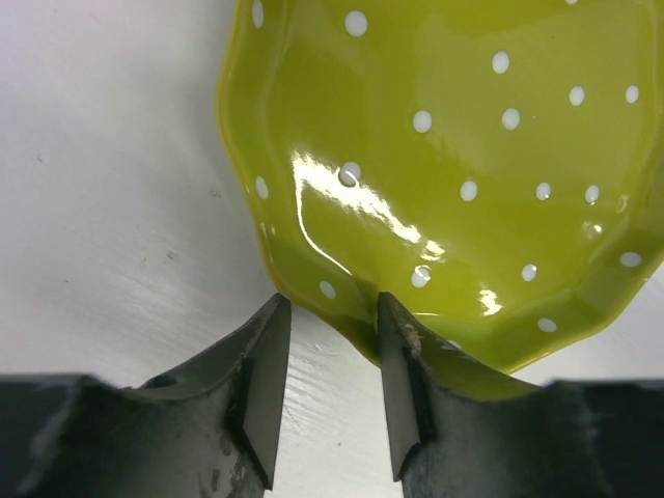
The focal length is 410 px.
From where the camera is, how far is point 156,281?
0.13 metres

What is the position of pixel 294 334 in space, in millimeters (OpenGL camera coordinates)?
(-16, -32, -150)

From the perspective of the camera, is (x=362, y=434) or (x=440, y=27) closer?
(x=440, y=27)

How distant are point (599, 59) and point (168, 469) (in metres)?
0.19

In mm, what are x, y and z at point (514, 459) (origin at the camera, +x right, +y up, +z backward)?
(18, -22, -42)

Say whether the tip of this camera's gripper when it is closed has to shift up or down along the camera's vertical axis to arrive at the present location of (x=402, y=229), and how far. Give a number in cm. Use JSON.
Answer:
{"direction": "up", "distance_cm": 2.6}

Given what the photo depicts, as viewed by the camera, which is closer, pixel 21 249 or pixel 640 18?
pixel 21 249

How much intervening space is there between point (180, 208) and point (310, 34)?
68 mm

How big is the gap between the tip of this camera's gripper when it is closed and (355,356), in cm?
2.7

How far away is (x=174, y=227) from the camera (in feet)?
0.43

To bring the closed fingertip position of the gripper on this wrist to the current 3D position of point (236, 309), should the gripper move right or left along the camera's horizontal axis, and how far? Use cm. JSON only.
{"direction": "left", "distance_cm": 3.4}

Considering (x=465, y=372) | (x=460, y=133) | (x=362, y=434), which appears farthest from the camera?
(x=362, y=434)

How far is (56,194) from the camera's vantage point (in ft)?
0.40

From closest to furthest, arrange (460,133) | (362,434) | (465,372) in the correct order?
1. (465,372)
2. (460,133)
3. (362,434)

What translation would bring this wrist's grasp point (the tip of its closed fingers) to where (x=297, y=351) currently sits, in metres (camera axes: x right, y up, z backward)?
(-0.013, -0.020, -0.003)

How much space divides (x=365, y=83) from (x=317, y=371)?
10.5cm

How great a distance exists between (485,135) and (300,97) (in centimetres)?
6.8

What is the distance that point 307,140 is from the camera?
0.423 feet

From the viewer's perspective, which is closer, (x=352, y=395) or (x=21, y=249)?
(x=21, y=249)

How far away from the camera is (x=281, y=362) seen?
0.12 m

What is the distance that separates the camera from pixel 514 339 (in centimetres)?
16.0

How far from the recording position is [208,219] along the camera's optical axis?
13.4cm

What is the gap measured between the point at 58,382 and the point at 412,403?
0.199ft

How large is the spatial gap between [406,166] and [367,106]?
0.079ft

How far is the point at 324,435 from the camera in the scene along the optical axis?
162mm

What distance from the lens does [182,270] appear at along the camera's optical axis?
0.14m

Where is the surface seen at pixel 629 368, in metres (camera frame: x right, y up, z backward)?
(0.149, -0.062, -0.204)
